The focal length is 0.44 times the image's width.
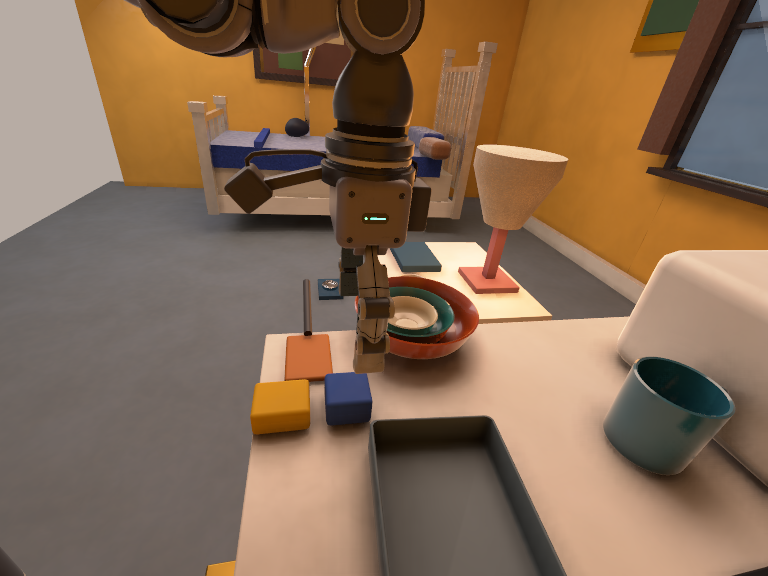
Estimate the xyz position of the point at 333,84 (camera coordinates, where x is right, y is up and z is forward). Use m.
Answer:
(-0.517, 2.084, 3.636)

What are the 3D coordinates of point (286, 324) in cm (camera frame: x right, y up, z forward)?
(-53.1, -19.9, 193.4)

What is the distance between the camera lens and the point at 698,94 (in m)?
2.06

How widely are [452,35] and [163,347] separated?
12.841 ft

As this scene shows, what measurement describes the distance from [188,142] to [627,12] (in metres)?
3.97

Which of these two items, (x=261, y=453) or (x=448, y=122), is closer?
(x=261, y=453)

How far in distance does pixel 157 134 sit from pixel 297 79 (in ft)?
5.00

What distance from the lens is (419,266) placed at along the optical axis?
127.4 centimetres

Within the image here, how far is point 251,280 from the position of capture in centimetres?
230.5

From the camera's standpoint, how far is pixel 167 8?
6.79 inches

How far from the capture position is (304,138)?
3190 millimetres

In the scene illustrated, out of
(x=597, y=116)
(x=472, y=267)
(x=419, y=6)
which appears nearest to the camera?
(x=419, y=6)

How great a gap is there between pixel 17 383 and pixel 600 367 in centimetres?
204.1

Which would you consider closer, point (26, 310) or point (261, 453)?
point (261, 453)

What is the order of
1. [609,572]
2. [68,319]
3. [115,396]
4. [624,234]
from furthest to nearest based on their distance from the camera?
[624,234] → [68,319] → [115,396] → [609,572]

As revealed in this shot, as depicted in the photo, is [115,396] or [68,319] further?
[68,319]

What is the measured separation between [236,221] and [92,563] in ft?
8.67

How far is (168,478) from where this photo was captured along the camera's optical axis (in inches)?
45.83

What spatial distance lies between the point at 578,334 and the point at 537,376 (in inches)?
6.07

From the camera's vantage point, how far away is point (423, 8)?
20.3 cm

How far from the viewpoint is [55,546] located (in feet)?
3.21

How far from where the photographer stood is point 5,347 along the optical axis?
1604mm

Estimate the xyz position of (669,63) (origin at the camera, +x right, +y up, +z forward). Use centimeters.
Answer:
(183.1, 144.0, 227.7)
